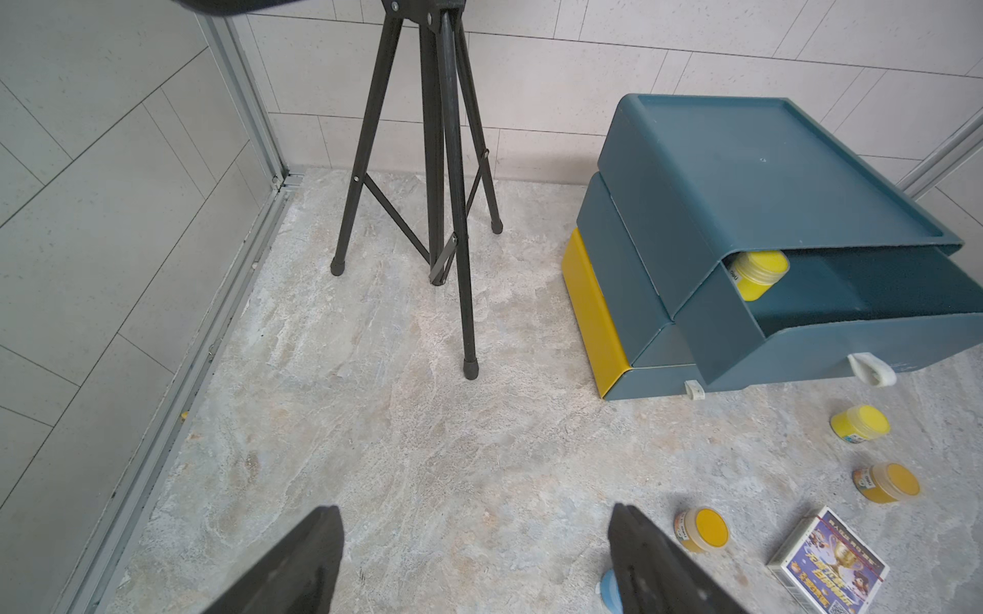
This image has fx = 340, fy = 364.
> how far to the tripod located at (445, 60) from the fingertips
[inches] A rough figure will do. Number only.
10
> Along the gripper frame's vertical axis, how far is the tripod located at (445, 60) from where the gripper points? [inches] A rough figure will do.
up by 5
